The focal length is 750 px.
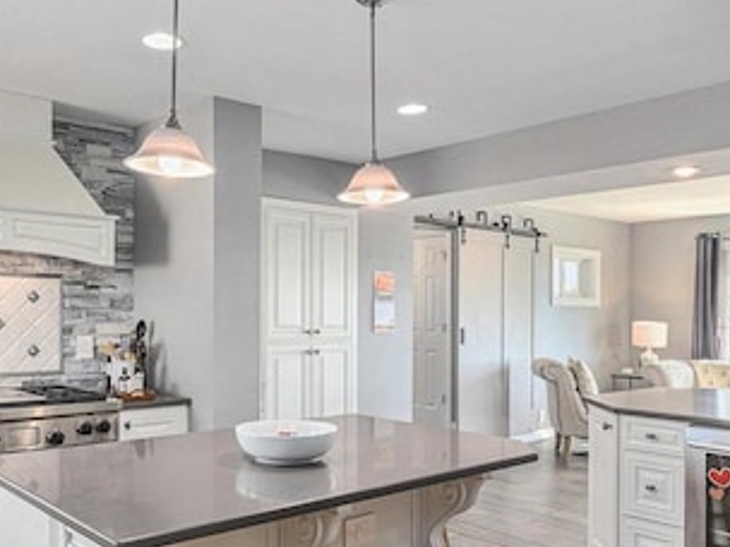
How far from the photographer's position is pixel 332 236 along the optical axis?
5222 mm

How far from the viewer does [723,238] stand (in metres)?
8.93

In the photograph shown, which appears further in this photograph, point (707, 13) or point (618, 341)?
point (618, 341)

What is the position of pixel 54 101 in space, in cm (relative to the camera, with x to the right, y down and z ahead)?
(-162, -88, 383)

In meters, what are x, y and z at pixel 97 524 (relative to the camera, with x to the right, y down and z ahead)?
(-0.53, 0.50, 1.38)

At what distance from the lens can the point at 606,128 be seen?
436 cm

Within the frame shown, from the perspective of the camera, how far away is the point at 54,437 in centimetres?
321

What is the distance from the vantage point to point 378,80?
372 centimetres

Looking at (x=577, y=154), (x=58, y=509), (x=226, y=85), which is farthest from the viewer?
(x=577, y=154)

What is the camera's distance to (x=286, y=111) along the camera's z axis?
164 inches

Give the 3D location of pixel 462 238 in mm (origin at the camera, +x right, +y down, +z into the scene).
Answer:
(880, -298, 7329)

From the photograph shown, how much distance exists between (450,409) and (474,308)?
3.35 ft

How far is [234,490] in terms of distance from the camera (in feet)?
5.55

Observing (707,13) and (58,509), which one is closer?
(58,509)

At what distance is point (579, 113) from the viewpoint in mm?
4435

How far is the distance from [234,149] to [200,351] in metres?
1.06

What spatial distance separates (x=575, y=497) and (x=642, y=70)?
10.2 ft

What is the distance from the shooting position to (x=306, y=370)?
492 cm

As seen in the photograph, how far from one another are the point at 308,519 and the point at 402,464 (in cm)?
30

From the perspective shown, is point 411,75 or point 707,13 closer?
point 707,13

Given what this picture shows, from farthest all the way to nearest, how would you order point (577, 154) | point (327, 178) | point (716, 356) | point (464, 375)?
1. point (716, 356)
2. point (464, 375)
3. point (327, 178)
4. point (577, 154)

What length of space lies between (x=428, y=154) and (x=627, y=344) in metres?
5.45

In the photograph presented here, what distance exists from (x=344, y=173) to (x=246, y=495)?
4033mm
